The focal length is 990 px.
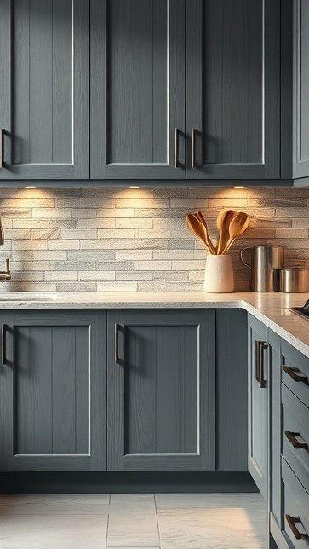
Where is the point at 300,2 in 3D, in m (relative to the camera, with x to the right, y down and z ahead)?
(0.63, -1.17, 4.18)

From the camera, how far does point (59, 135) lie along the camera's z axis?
4.43 metres

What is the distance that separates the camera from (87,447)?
14.3ft

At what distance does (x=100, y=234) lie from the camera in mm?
4803

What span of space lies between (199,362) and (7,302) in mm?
877

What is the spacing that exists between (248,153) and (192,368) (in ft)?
3.26

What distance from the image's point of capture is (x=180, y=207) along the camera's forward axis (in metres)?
4.80

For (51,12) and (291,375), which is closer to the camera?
(291,375)

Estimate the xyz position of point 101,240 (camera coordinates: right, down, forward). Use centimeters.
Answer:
(-26, -16, 481)

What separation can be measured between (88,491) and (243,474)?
2.27ft

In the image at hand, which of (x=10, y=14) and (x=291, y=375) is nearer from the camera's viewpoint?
(x=291, y=375)

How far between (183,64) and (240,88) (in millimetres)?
278

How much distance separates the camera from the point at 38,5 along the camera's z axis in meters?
4.38

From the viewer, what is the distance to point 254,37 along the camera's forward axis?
14.4ft

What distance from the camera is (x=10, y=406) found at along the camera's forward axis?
435 cm

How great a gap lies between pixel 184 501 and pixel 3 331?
3.53 ft

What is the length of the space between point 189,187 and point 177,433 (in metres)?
1.17

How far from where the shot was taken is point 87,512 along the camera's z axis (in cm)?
417

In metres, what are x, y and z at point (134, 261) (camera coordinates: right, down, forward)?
(-0.10, -0.06, 4.81)

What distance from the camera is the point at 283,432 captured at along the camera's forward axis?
3.29 m
